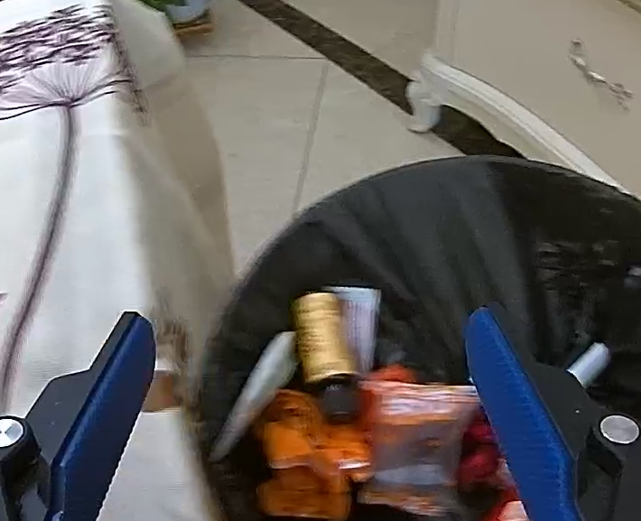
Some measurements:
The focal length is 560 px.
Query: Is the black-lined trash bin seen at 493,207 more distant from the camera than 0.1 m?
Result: Yep.
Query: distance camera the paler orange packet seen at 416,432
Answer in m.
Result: Roughly 0.255 m.
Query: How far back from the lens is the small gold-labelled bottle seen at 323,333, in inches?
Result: That's 11.3 in.
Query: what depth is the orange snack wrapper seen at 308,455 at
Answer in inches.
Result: Its depth is about 8.5 in.
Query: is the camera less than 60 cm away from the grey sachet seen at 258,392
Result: Yep.
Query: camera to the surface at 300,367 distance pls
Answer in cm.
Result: The surface at 300,367 sits about 28.9 cm away.
